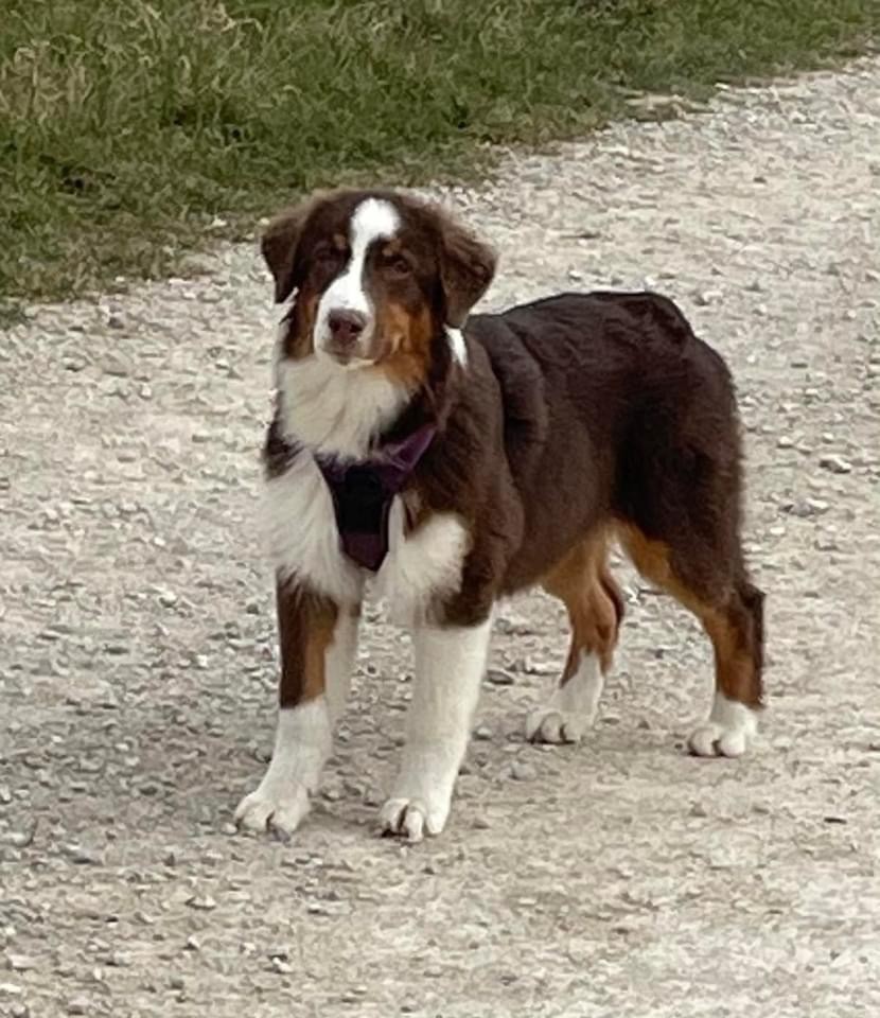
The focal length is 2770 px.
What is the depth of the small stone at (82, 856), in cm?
545.3
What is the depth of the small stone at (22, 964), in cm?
500.4
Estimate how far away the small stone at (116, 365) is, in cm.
878.9
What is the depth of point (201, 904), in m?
5.254
